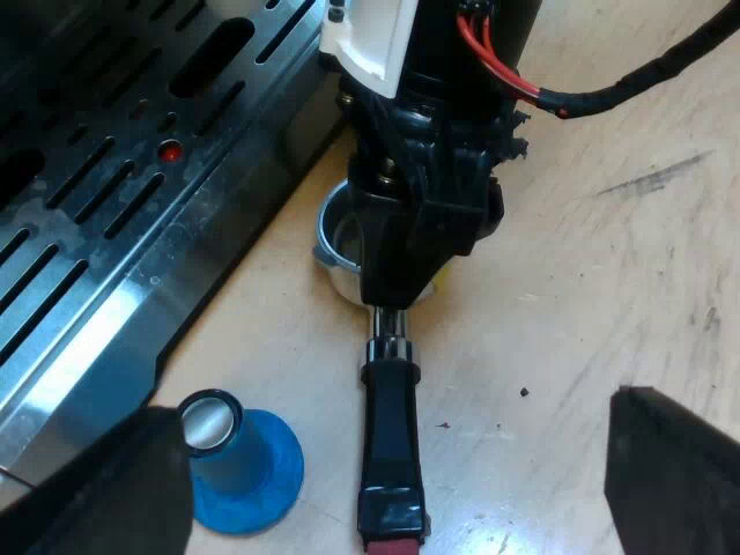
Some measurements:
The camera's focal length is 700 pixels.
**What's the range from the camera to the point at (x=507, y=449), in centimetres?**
29.8 centimetres

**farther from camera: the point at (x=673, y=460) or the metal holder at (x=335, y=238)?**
the metal holder at (x=335, y=238)

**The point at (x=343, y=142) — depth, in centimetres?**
37.9 centimetres

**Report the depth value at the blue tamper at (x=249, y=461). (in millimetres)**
253 millimetres

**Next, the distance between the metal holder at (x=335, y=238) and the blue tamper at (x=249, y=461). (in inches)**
4.4 inches

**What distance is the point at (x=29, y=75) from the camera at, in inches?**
13.0 inches

